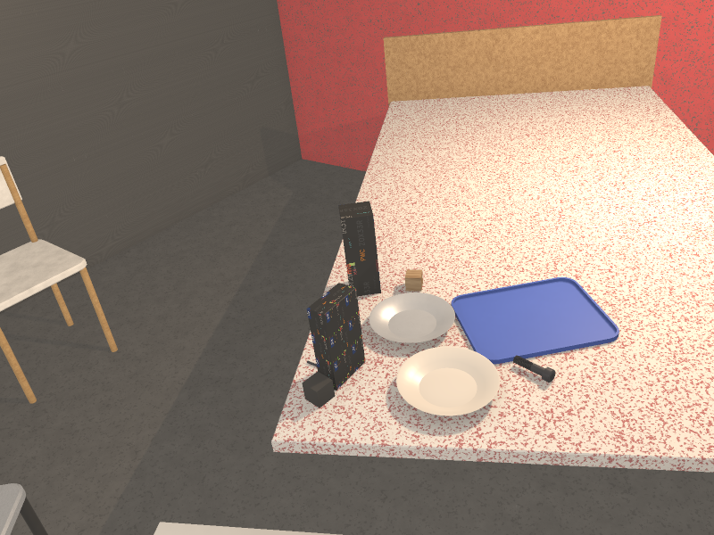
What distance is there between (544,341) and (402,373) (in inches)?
11.52

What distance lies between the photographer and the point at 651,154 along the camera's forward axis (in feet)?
6.247

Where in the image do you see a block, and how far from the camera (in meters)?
(319,390), 1.079 meters

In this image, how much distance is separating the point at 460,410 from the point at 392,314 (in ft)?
1.064

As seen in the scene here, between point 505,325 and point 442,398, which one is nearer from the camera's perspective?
point 442,398

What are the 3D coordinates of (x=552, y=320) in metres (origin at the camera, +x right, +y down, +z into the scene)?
(0.396, 0.108, 1.238)

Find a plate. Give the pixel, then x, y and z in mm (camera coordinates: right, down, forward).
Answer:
(411,317), at (117, 107, 1294)

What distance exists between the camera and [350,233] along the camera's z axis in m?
1.309

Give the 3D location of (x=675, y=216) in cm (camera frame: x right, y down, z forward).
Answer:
(81.3, -13.1, 155.7)

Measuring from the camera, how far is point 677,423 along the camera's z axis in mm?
980

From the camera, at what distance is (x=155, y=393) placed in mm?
2436

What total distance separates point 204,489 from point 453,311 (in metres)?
1.197

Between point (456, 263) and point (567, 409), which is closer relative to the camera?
point (567, 409)

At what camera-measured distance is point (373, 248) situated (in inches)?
52.48

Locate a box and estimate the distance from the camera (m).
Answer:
[336, 333], 1.086 m

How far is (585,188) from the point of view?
5.736 ft

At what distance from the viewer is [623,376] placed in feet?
3.556

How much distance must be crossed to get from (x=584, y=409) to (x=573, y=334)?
202 millimetres

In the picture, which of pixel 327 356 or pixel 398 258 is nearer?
pixel 327 356

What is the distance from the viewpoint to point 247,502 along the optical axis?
193.8cm
